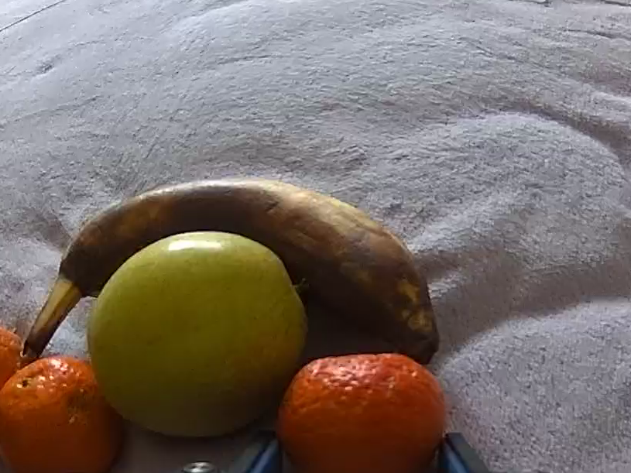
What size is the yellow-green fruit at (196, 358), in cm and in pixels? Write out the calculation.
Physical size ≈ 6.2 cm
Opposite edges: (196, 232), (196, 436)
Apparent size = 436 - 232 = 204 px
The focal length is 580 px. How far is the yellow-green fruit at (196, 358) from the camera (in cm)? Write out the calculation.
Depth = focal length * physical size / apparent size = 580 * 6.2 / 204 = 17.6 cm
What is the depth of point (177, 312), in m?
0.162
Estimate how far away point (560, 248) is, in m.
0.208
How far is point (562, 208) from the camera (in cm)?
21.9
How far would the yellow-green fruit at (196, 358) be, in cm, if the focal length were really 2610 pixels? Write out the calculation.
Depth = focal length * physical size / apparent size = 2610 * 6.2 / 204 = 79.3 cm
